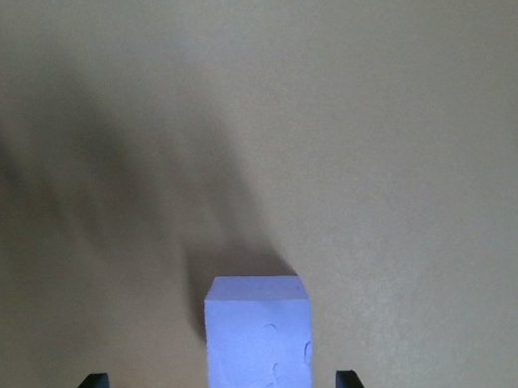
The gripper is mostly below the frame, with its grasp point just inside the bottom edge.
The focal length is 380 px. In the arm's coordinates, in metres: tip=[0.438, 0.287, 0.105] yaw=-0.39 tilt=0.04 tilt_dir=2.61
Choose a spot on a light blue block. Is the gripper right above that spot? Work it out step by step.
Light blue block: pixel (257, 315)
Going straight down, the gripper lands at: (232, 335)
Gap right in the image ≈ 0.014 m
Gap up in the image ≈ 0.011 m
Image right, in the arm's axes = (cos(yaw), sin(yaw)) = (cos(-0.39), sin(-0.39)) = (0.925, -0.380)
Image up, in the arm's axes = (-sin(yaw), cos(yaw)) = (0.380, 0.925)
Move = gap right × image right + gap up × image up = 0.014 × (0.925, -0.380) + 0.011 × (0.380, 0.925) = (0.017, 0.005) m
Target = tip + move = (0.438, 0.287) + (0.017, 0.005) = (0.455, 0.292) m
Distance to move = √(0.017² + 0.005²) = 0.018 m
Lined up (within 0.02 m)? 0.018 < 0.02, so yes
